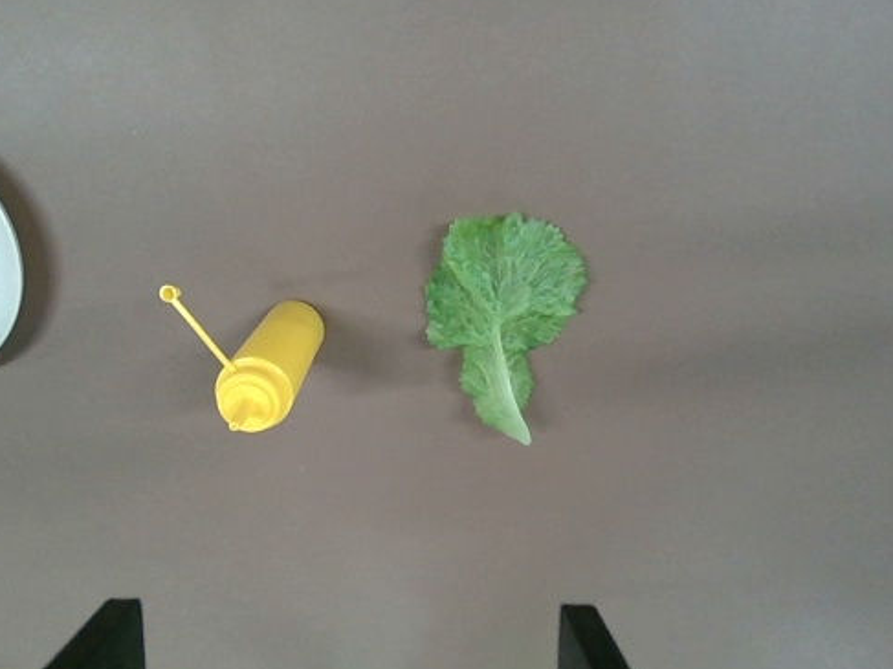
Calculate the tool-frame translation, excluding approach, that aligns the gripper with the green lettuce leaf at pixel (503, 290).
87 mm right, then 70 mm up.
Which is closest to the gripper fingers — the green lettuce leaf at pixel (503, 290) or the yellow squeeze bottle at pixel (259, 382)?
The yellow squeeze bottle.
